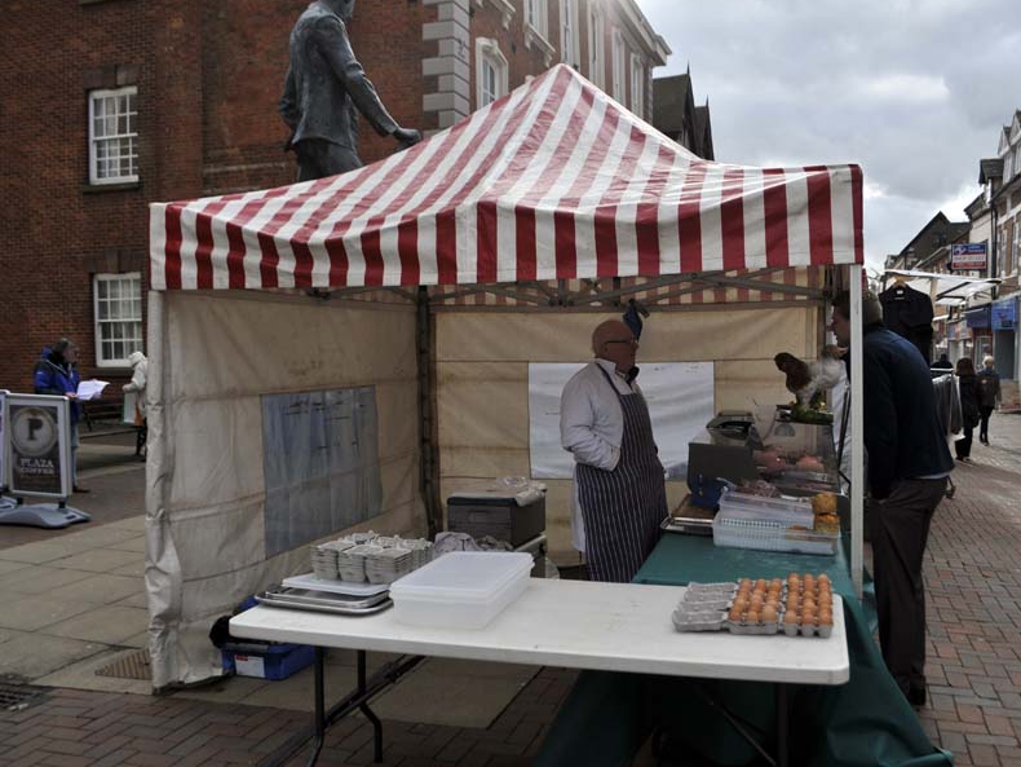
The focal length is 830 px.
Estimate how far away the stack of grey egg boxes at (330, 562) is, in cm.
326.0
